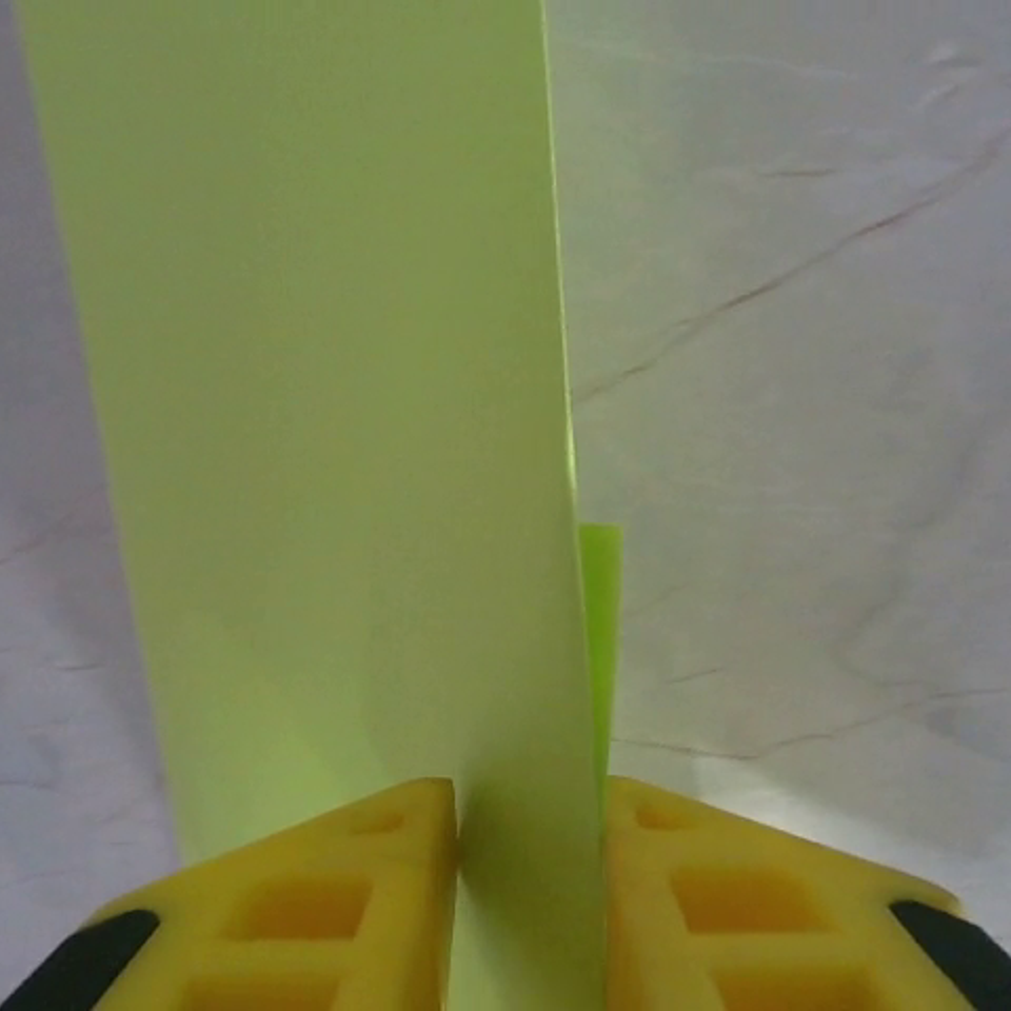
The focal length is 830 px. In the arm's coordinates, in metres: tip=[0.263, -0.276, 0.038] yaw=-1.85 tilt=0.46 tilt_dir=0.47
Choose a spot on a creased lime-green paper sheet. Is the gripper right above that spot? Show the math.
Creased lime-green paper sheet: pixel (304, 201)
Where the gripper would land: (550, 770)
Error right in the image: about -0.037 m
Error up in the image: about 0.075 m
Image right, in the arm's axes = (cos(yaw), sin(yaw)) = (cos(-1.85), sin(-1.85)) = (-0.276, -0.961)
Image up, in the arm's axes = (-sin(yaw), cos(yaw)) = (0.961, -0.276)
Move = error right * image right + error up * image up = -0.037 * (-0.276, -0.961) + 0.075 * (0.961, -0.276) = (0.082, 0.015) m
Goal = tip + move = (0.263, -0.276) + (0.082, 0.015) = (0.345, -0.261) m
Distance to move = sqrt(0.082^2 + 0.015^2) = 0.083 m
Lined up (within 0.02 m)? 0.083 >= 0.02, so no
